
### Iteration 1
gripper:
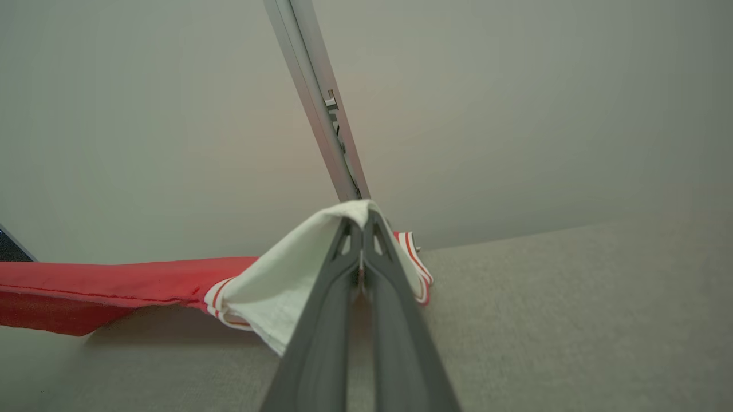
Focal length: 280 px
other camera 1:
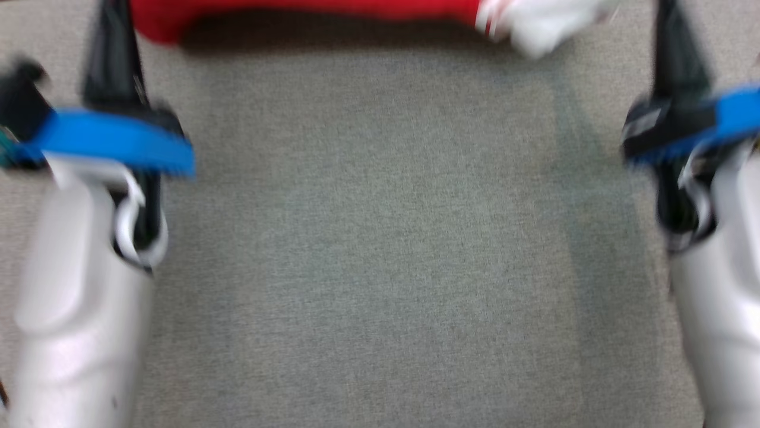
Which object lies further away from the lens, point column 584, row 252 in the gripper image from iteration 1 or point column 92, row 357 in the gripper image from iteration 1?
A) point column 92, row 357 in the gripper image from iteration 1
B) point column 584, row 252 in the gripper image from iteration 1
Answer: A) point column 92, row 357 in the gripper image from iteration 1

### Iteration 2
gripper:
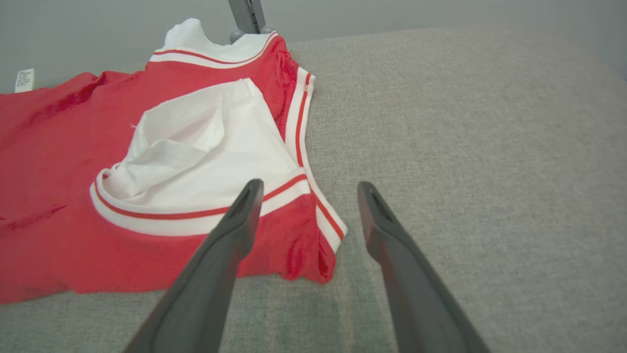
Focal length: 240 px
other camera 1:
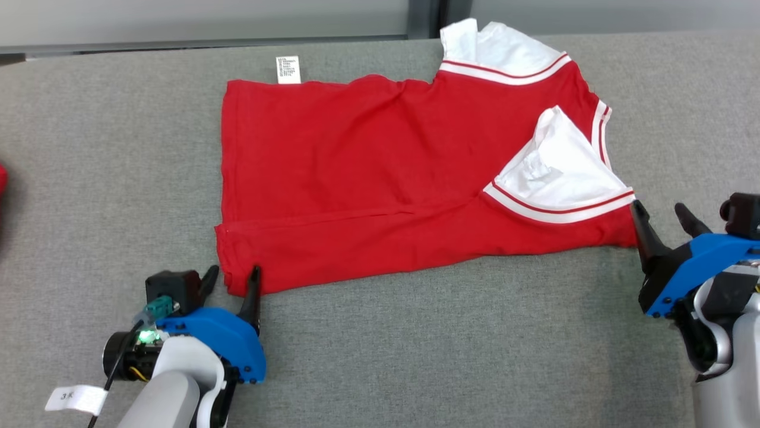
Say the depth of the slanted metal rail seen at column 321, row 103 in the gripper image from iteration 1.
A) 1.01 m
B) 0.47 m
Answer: B) 0.47 m
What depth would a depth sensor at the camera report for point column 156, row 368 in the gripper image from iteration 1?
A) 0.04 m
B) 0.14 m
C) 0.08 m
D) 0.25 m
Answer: D) 0.25 m
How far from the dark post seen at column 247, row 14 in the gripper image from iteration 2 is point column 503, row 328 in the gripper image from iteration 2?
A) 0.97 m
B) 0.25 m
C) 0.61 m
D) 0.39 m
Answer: C) 0.61 m
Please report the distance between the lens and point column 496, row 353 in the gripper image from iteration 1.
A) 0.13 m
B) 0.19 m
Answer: B) 0.19 m
